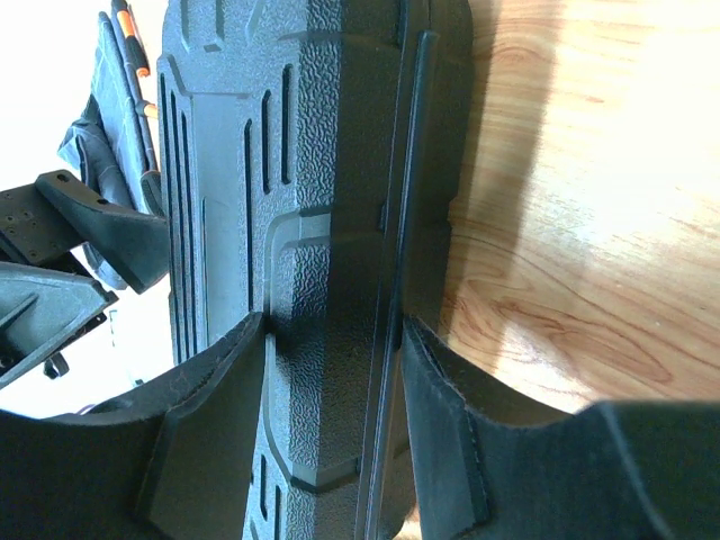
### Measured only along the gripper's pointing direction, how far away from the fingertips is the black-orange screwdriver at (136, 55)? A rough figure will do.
Around 14 inches to go.

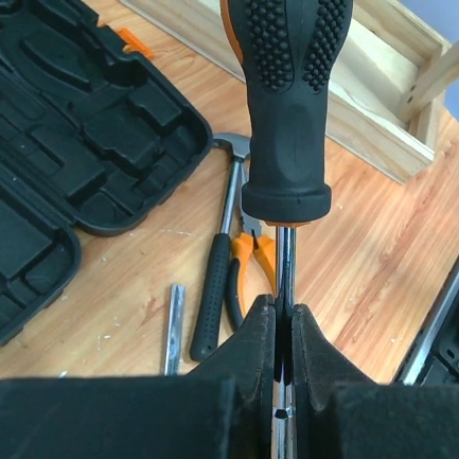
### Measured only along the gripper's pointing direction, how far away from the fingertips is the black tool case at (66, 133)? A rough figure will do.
Around 8 inches to go.

